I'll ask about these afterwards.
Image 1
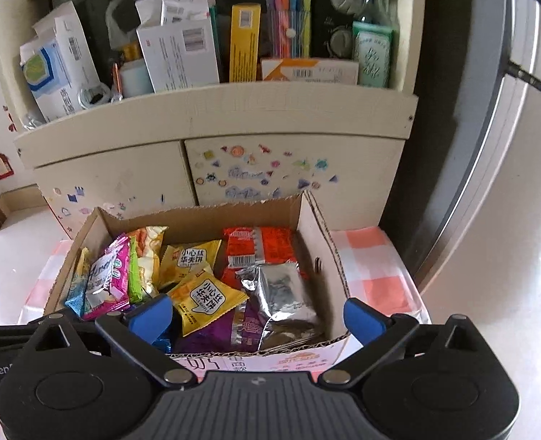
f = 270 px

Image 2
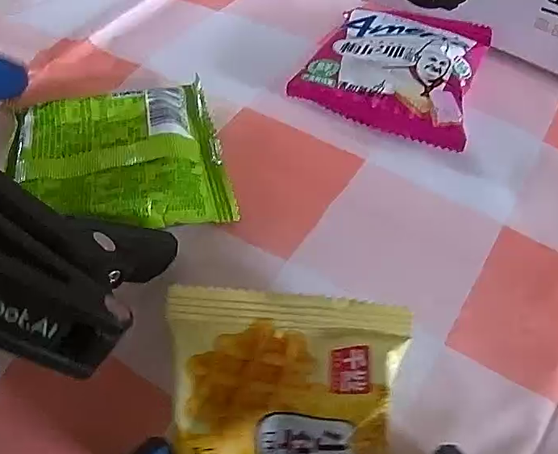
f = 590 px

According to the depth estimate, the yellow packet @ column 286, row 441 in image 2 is 5.0 in from the camera.
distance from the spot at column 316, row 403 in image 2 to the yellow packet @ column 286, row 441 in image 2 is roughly 0.5 in
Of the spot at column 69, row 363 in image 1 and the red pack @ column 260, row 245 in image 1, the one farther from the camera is the red pack @ column 260, row 245 in image 1.
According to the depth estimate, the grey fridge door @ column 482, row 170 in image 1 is 9.1 in from the camera.
